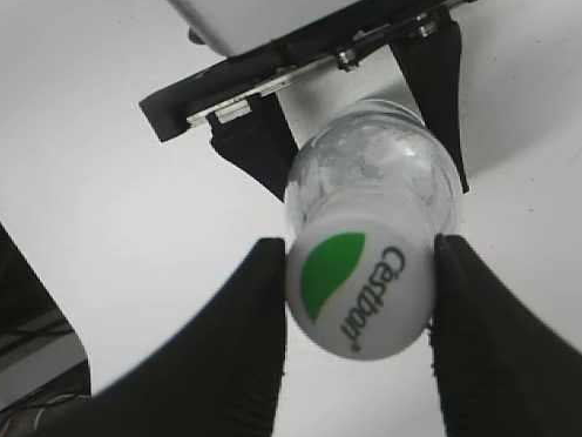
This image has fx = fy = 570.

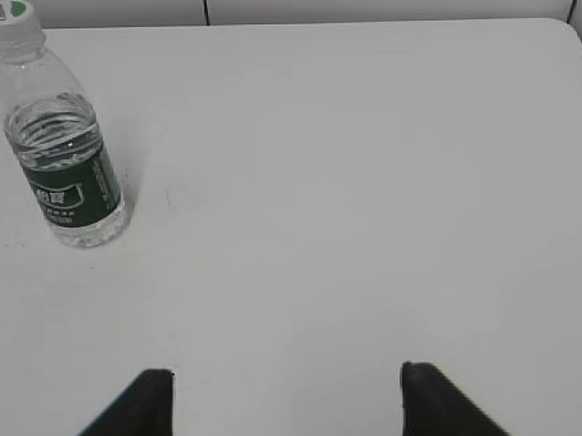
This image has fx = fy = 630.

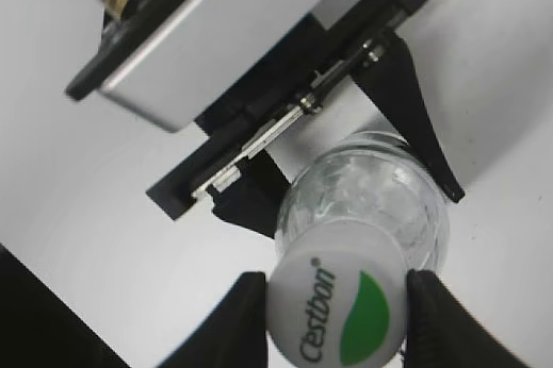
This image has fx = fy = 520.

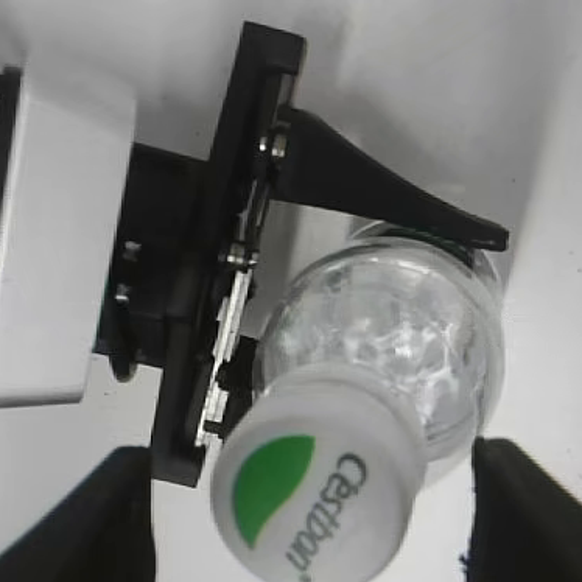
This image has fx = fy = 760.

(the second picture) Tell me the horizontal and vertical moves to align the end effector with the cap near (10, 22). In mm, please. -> Move the gripper 138 mm left and 61 mm up.
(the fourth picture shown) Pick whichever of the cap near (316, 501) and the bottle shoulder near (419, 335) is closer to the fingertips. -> Closer one's the cap.
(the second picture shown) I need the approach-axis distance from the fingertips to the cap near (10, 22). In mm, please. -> It's 258 mm.
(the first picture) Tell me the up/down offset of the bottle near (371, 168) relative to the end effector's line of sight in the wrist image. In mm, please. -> Offset is 9 mm up.
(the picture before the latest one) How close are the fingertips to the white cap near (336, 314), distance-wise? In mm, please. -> It's 21 mm.
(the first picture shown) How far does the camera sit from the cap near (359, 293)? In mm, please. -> 106 mm.
